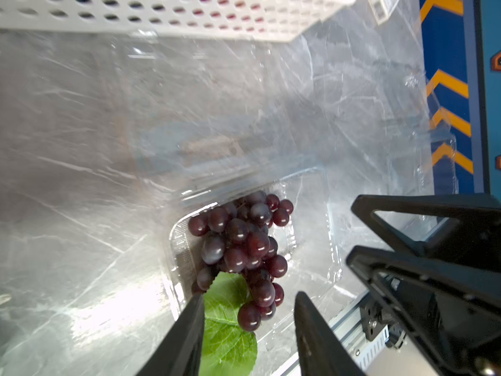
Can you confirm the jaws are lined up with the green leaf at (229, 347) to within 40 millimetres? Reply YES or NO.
NO

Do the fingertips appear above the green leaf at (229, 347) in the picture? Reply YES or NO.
YES.

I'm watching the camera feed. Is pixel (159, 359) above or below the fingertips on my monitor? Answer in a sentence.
Pixel (159, 359) appears below the fingertips in the picture.

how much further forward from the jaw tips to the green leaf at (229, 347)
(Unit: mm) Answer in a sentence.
In the gripper's forward direction, the gap from the tips to the green leaf at (229, 347) measures 29 millimetres.

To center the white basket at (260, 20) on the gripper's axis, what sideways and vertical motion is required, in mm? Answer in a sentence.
It's 9 millimetres right and 125 millimetres up in the gripper's frame.

